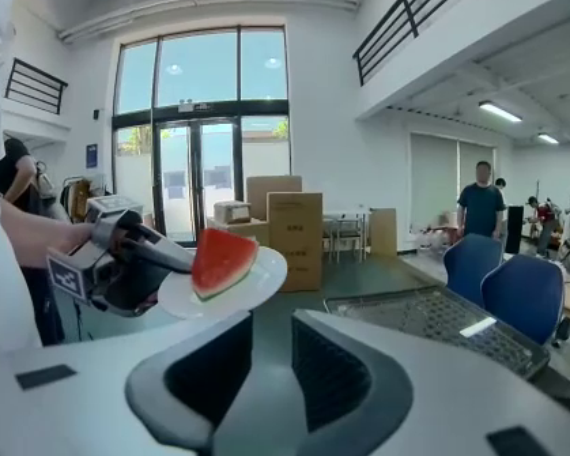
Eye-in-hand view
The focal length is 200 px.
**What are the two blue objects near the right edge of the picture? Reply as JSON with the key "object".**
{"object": "chairs"}

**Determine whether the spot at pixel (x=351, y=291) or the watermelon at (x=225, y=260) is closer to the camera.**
the watermelon at (x=225, y=260)

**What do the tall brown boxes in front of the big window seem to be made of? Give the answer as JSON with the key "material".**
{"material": "cardboard"}

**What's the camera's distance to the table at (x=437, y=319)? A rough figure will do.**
2 feet

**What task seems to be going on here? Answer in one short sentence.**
Someone is using a hand-held gripper to handle a slice of watermelon on a plate.

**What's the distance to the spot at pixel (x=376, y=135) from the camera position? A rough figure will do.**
12 feet

